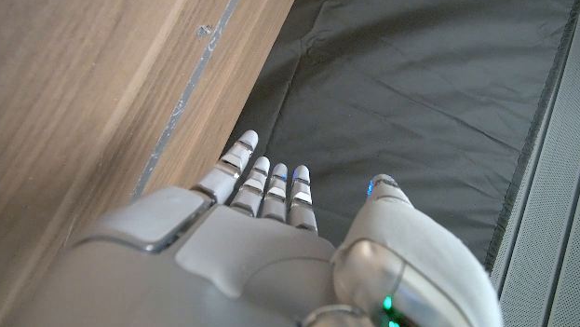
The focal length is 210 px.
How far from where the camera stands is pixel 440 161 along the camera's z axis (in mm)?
602

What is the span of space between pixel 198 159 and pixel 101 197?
196 mm

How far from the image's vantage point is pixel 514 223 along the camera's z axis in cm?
60.1

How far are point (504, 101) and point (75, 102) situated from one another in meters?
0.96

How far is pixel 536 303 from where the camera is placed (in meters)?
0.60

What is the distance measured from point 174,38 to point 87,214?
0.558 feet

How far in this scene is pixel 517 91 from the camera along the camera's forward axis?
64.8cm

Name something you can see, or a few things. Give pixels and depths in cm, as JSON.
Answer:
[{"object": "dark curtain", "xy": [438, 79], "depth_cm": 62.2}]

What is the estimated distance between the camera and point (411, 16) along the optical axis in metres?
0.61

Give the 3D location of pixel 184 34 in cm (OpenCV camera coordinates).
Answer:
(-10.6, -12.0, 21.6)

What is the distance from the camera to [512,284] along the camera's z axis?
595mm

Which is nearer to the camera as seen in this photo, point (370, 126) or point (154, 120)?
point (154, 120)

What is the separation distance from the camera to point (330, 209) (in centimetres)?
55.3

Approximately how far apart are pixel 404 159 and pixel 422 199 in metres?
0.12

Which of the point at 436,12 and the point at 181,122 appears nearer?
the point at 181,122

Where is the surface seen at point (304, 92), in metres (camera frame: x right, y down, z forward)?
(0.041, -0.177, 0.569)

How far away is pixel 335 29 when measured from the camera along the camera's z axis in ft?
1.94

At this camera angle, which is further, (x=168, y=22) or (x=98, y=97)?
(x=168, y=22)
